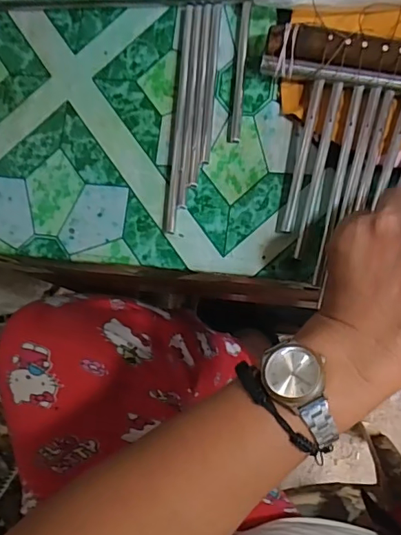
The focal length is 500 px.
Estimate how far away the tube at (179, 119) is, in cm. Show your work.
Endpoints: (189, 4), (169, 233)
Real size ≈ 15.4 cm
Size in the image = sqrt((189 - 169)^2 + (233 - 4)^2) = 230 px
Distance from the camera = focal length * real size / size in the image = 500 * 15.4 / 230 = 33.5 cm
